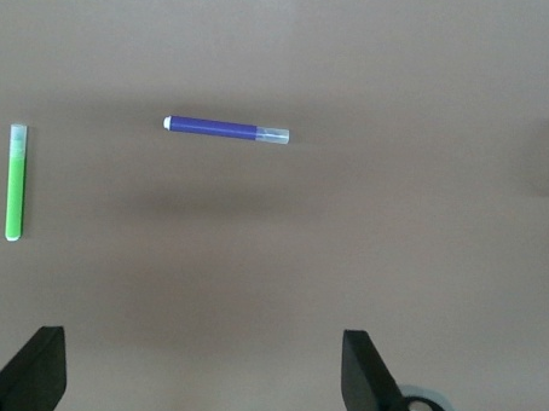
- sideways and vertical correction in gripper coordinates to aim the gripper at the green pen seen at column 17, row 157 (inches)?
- 8.8 in left, then 1.5 in up
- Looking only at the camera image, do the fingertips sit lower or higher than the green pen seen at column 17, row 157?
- lower
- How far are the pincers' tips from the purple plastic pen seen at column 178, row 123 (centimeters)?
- 35.2 cm
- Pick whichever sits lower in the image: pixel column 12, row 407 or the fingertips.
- pixel column 12, row 407
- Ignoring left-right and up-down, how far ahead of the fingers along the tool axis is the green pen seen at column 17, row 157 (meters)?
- 0.340 m
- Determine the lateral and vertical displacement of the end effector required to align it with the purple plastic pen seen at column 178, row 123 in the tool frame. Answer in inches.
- 2.0 in left, then 2.9 in up
